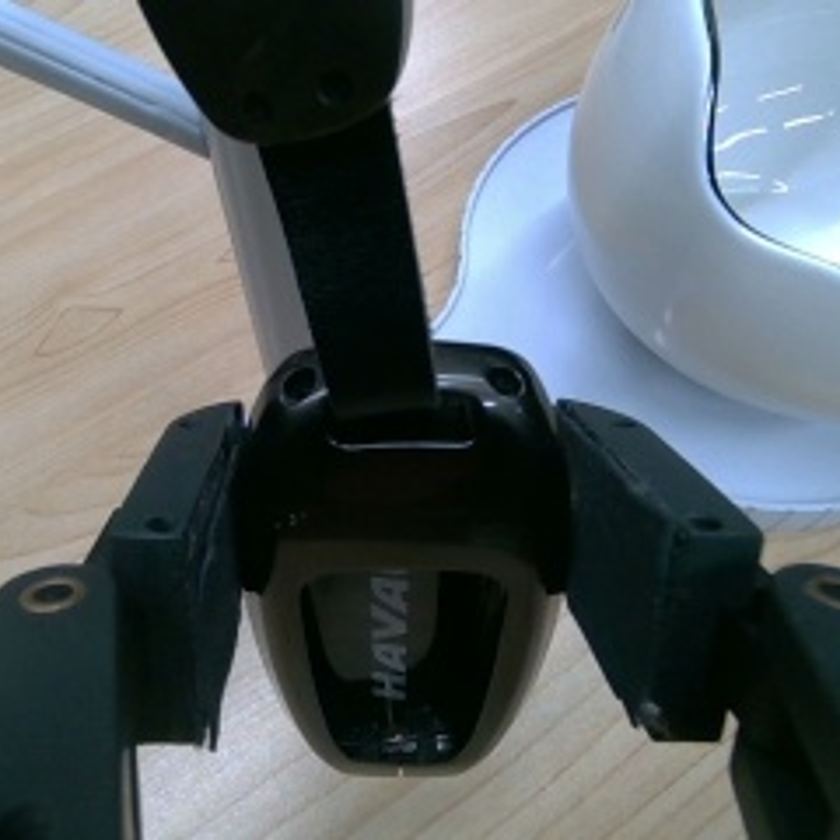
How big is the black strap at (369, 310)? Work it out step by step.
Real span ≈ 2.9 cm
Endpoints: (326, 138), (394, 409)
Span in the image = √((394 − 326)² + (409 − 138)²) = 279 px
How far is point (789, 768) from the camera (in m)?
0.06
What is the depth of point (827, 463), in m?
0.21
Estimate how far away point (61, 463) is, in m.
0.23
